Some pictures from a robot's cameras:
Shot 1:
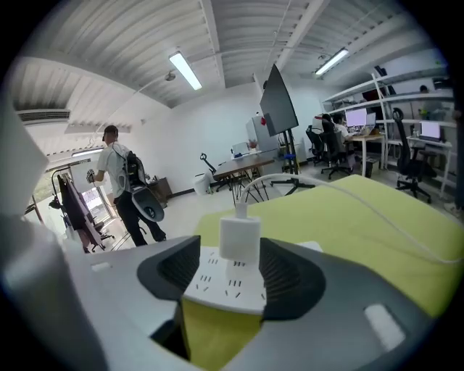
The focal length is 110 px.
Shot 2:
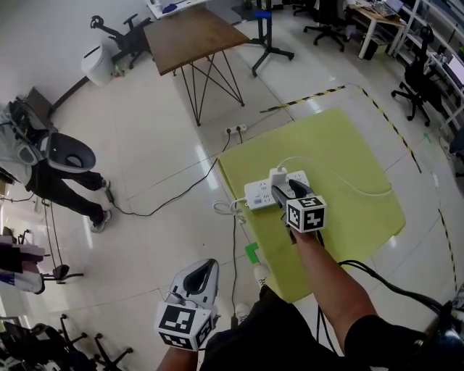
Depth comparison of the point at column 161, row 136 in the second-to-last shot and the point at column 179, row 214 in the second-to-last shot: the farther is the point at column 161, row 136 in the second-to-last shot.
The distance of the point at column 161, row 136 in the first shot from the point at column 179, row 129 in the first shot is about 2.2ft.
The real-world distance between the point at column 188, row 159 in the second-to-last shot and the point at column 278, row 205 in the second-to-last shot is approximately 10.7ft.
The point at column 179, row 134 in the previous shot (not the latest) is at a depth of 9.5ft.
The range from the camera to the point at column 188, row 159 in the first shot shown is 10.2ft.
